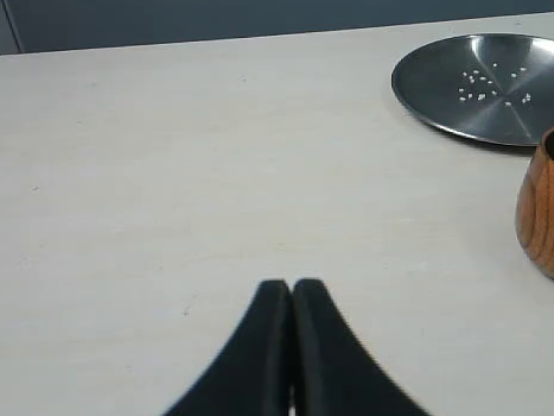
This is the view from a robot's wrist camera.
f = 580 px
Tell me the distance from the viewpoint to the spot at (167,152). [inches] 18.9 inches
Tell me the distance from the viewpoint to the plate seen at (514,88). [inches] 20.5 inches
Tell me the distance from the viewpoint to the spot at (274,367). [inches] 3.4 inches
Tell me the distance from the viewpoint to the spot at (432,4). [inches] 35.9 inches
